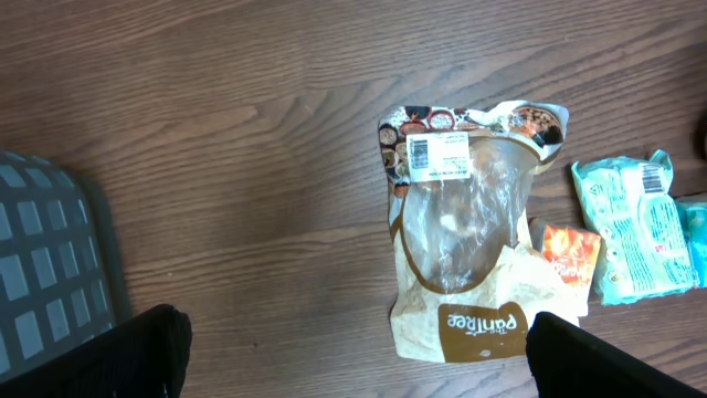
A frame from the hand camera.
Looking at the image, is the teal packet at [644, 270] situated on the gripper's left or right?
right
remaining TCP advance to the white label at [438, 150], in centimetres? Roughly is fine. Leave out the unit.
20
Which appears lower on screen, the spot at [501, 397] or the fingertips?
the spot at [501, 397]
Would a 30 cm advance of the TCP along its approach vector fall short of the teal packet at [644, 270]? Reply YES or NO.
NO
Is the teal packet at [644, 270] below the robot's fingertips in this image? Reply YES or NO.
NO
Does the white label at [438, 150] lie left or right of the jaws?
right
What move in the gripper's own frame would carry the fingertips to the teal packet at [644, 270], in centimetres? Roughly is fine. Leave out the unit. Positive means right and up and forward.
[24, -11, 17]
